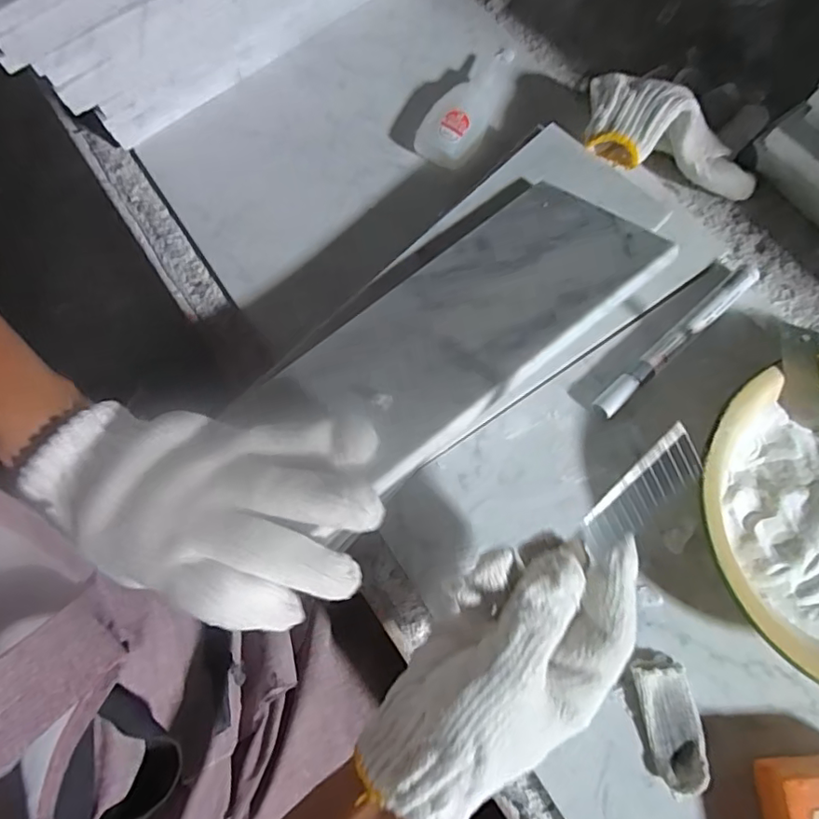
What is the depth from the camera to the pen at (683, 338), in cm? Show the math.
Edges: (600, 411), (756, 266)
Actual span parallel to the image plane ≈ 14.0 cm
Apparent span = √((756 − 600)² + (411 − 266)²) = 213 px
Focal length ≈ 550 px
Depth = focal length × actual span ÷ apparent span = 550 × 14.0 ÷ 213 = 36.2 cm
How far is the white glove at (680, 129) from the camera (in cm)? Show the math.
Edges: (584, 129), (755, 181)
Actual span parallel to the image plane ≈ 12.3 cm
Apparent span = √((755 − 584)² + (181 − 129)²) = 179 px
Depth = focal length × actual span ÷ apparent span = 550 × 12.3 ÷ 179 = 37.8 cm
